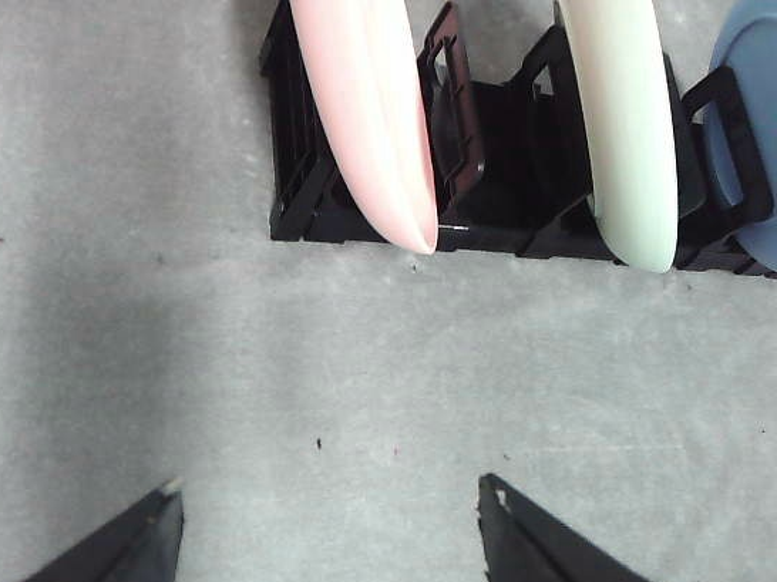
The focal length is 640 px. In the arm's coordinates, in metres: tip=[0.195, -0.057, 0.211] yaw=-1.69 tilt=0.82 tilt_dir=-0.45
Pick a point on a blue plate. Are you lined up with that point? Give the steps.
Blue plate: at (746, 43)
Going straight down, the gripper lands at: (196, 568)
Error right in the picture ≈ 0.292 m
Error up in the picture ≈ 0.298 m
Picture right, in the arm's axes = (cos(yaw), sin(yaw)) = (cos(-1.69), sin(-1.69)) = (-0.119, -0.993)
Picture up, in the arm's axes = (-sin(yaw), cos(yaw)) = (0.993, -0.119)
Move = error right · picture right + error up · picture up = 0.292 · (-0.119, -0.993) + 0.298 · (0.993, -0.119) = (0.261, -0.325) m
Target = tip + move = (0.195, -0.057) + (0.261, -0.325) = (0.456, -0.382) m
Length of the move = √(0.261² + (-0.325)²) = 0.417 m
Lined up (within 0.02 m)? 0.417 ≥ 0.02, so no
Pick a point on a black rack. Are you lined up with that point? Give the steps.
Black rack: at (507, 141)
Going straight down, the gripper lands at: (196, 568)
Error right in the picture ≈ 0.173 m
Error up in the picture ≈ 0.259 m
Picture right, in the arm's axes = (cos(yaw), sin(yaw)) = (cos(-1.69), sin(-1.69)) = (-0.119, -0.993)
Picture up, in the arm's axes = (-sin(yaw), cos(yaw)) = (0.993, -0.119)
Move = error right · picture right + error up · picture up = 0.173 · (-0.119, -0.993) + 0.259 · (0.993, -0.119) = (0.237, -0.203) m
Target = tip + move = (0.195, -0.057) + (0.237, -0.203) = (0.432, -0.260) m
Length of the move = √(0.237² + (-0.203)²) = 0.312 m
Lined up (within 0.02 m)? 0.312 ≥ 0.02, so no
